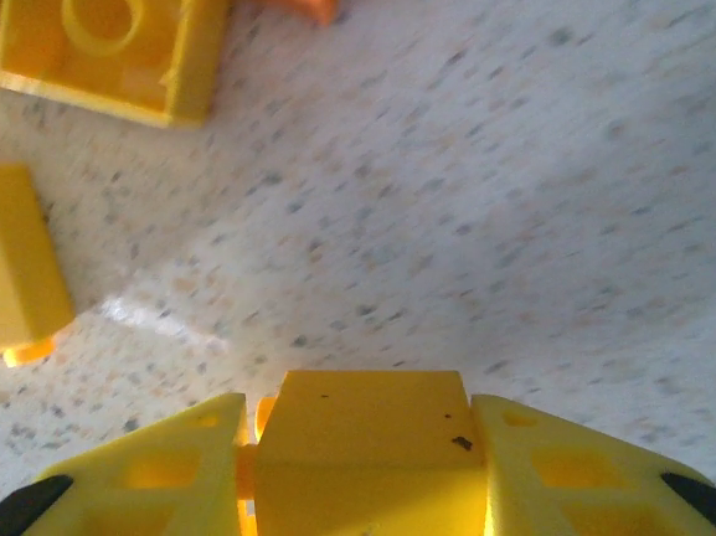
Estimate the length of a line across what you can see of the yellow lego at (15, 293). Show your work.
Actual size ~ 4.3 cm
Endpoints: (15, 165), (15, 365)
Size in pixels = 365 - 165 = 200 px
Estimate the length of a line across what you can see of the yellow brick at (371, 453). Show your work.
Actual size ~ 3.3 cm
Endpoints: (257, 453), (482, 453)
Size in pixels = 482 - 257 = 225 px
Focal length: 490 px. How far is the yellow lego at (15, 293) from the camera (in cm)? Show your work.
Distance = focal length * actual size / size in pixels = 490 * 4.3 / 200 = 10.5 cm
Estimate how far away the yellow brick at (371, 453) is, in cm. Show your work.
Distance = focal length * actual size / size in pixels = 490 * 3.3 / 225 = 7.2 cm
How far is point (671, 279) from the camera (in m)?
0.115
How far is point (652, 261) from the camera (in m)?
0.115
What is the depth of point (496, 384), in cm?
12.0
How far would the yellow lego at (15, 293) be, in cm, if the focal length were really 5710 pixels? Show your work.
Distance = focal length * actual size / size in pixels = 5710 * 4.3 / 200 = 122.8 cm
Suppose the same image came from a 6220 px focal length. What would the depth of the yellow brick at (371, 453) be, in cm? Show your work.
Distance = focal length * actual size / size in pixels = 6220 * 3.3 / 225 = 91.2 cm
